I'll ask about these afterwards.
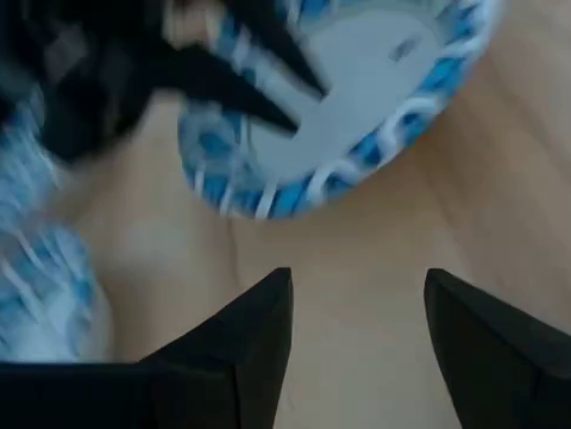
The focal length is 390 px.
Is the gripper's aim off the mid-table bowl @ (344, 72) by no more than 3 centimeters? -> No
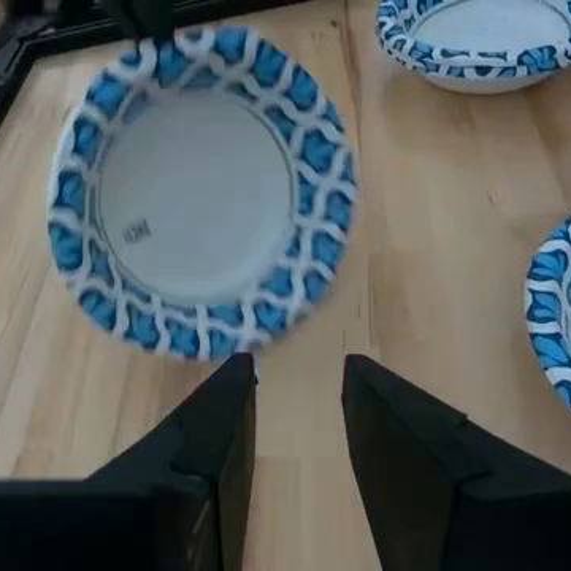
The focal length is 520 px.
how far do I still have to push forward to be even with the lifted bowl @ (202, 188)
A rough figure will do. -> 19 centimeters
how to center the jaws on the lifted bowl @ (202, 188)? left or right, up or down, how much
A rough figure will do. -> 5 centimeters to the left / 1 centimeter up
